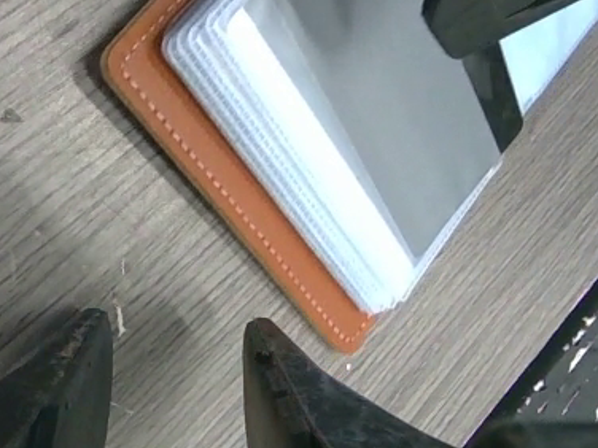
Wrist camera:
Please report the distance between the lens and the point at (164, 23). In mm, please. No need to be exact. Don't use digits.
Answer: One hundred forty-one millimetres
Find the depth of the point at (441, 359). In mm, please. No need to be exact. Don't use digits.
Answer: Two hundred eighteen millimetres
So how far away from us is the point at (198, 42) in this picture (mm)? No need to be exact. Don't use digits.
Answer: One hundred thirty-seven millimetres
